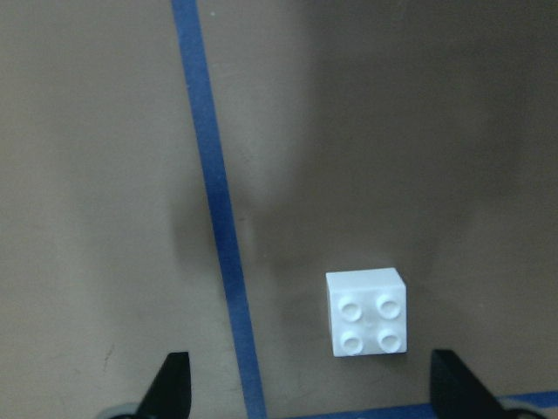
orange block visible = no
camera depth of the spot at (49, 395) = 7.9 inches
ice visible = no
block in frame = yes
